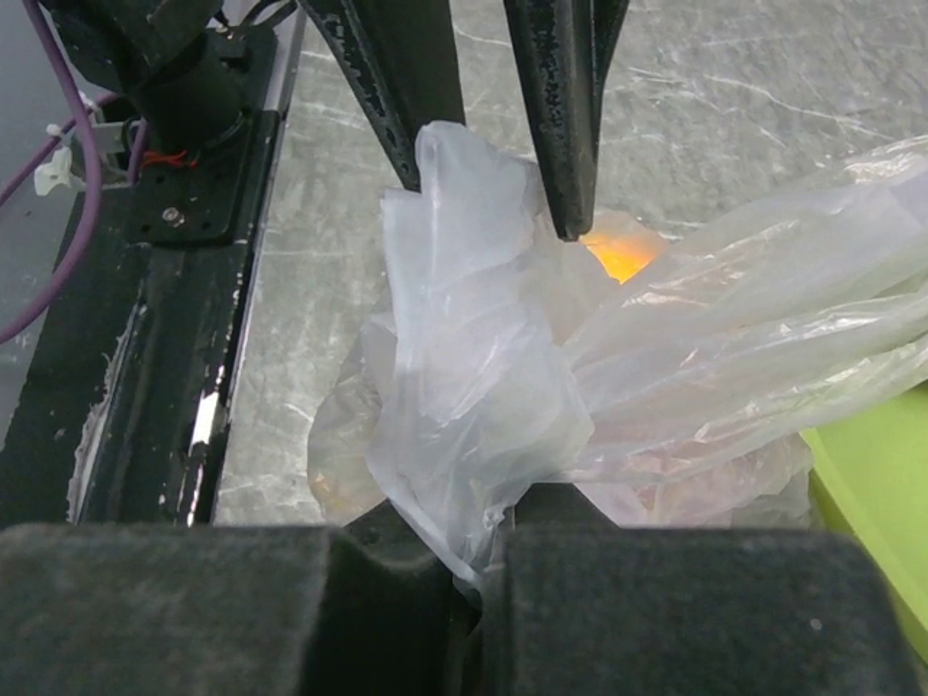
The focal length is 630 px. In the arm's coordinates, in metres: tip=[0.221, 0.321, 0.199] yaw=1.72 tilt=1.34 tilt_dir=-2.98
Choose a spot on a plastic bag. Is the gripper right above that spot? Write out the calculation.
Plastic bag: pixel (637, 390)
Going straight down, the gripper lands at: (503, 424)
Gap right in the image ≈ 0.029 m
Gap up in the image ≈ 0.001 m
Image right, in the arm's axes = (cos(yaw), sin(yaw)) = (cos(1.72), sin(1.72)) = (-0.149, 0.989)
Image up, in the arm's axes = (-sin(yaw), cos(yaw)) = (-0.989, -0.149)
Move = gap right × image right + gap up × image up = 0.029 × (-0.149, 0.989) + 0.001 × (-0.989, -0.149) = (-0.005, 0.029) m
Goal = tip + move = (0.221, 0.321) + (-0.005, 0.029) = (0.216, 0.350) m
Length of the move = √((-0.005)² + 0.029²) = 0.029 m
Lined up (within 0.02 m)? 0.029 ≥ 0.02, so no
